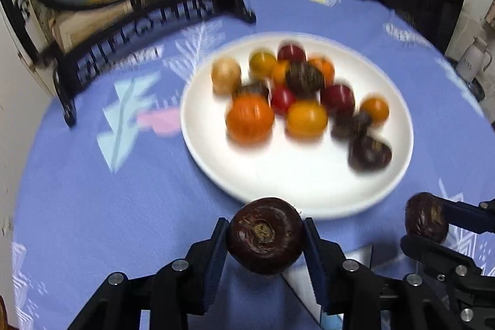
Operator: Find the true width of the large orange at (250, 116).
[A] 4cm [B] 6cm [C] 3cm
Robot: A
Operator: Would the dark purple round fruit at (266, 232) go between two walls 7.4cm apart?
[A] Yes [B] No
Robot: A
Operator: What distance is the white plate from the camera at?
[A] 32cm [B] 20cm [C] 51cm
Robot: B
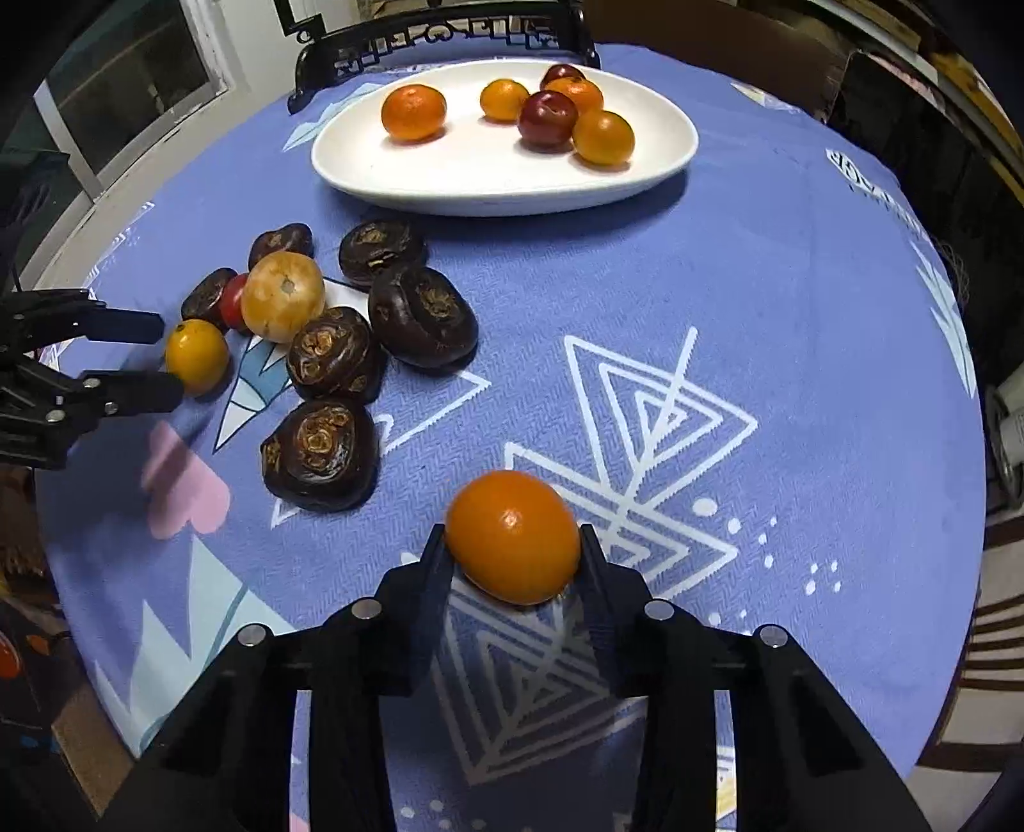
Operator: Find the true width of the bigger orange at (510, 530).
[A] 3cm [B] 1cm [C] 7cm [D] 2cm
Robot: A
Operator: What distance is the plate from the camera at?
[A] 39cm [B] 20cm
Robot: B
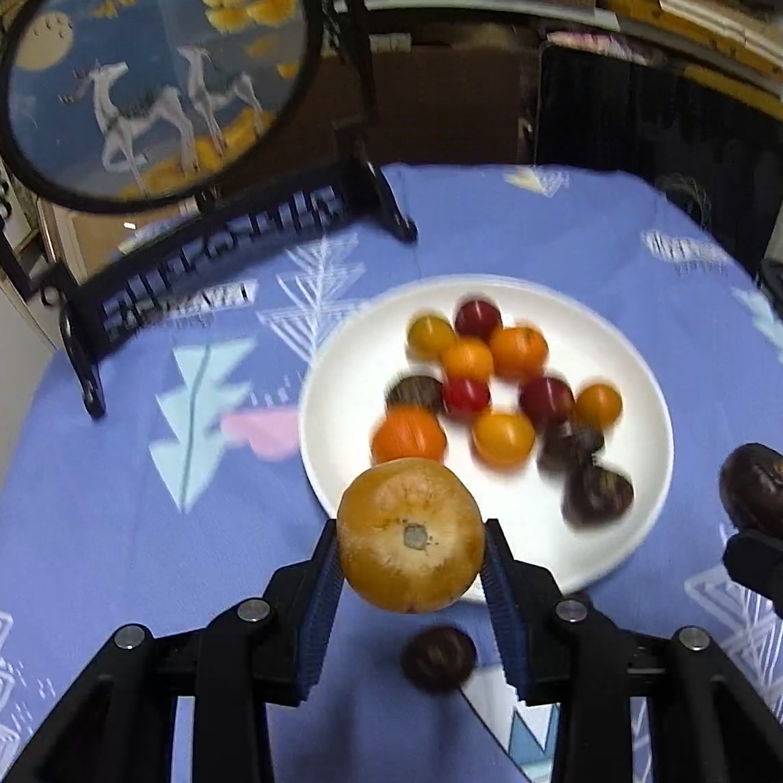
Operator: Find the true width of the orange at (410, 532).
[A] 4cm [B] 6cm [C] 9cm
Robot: A
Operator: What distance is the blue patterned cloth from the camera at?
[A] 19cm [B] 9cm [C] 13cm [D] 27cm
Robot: D
